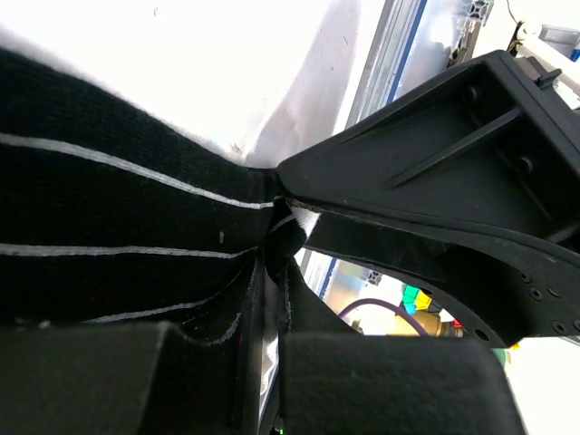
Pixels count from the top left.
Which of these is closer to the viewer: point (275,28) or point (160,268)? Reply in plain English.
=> Of point (275,28) and point (160,268), the lower depth value goes to point (160,268).
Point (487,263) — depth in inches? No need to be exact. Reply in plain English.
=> The camera sees point (487,263) at a depth of 6 inches.
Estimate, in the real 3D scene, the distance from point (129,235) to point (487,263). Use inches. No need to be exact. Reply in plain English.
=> Going straight from point (129,235) to point (487,263) covers 6 inches.
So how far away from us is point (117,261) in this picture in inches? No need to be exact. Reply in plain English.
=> The camera is separated from point (117,261) by 3 inches.
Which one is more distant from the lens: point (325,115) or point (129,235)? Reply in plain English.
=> Checking point (325,115) against point (129,235), the farther from the camera turns out to be point (325,115).
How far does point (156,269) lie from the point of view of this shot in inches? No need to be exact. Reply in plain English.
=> Measured from the camera, point (156,269) is 3 inches away.
